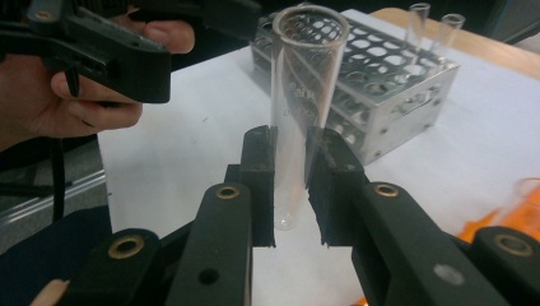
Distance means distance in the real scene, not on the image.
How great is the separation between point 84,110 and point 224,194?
159 millimetres

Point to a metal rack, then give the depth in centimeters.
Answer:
(382,96), 22.9 centimeters

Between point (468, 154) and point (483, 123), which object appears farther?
point (483, 123)

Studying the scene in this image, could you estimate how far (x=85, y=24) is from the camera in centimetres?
10.2

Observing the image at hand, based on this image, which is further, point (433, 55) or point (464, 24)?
point (464, 24)

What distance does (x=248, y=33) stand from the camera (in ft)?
0.613

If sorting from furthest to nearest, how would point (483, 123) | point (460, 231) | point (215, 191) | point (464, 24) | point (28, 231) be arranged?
point (464, 24) → point (28, 231) → point (483, 123) → point (460, 231) → point (215, 191)

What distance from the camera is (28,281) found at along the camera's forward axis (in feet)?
0.885

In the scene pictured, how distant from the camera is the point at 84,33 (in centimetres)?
10.2

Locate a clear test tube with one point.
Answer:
(299, 115)

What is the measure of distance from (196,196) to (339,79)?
0.176m

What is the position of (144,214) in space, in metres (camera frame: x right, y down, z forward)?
(-0.120, 0.060, 0.266)

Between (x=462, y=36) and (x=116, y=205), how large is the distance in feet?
1.879

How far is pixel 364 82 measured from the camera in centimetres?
24.5

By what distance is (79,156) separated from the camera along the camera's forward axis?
4.074ft

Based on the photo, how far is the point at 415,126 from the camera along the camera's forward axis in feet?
0.917

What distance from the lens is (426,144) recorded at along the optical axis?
11.18 inches

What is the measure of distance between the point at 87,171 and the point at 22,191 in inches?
9.34

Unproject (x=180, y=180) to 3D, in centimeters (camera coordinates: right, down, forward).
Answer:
(-9.4, 2.9, 29.0)
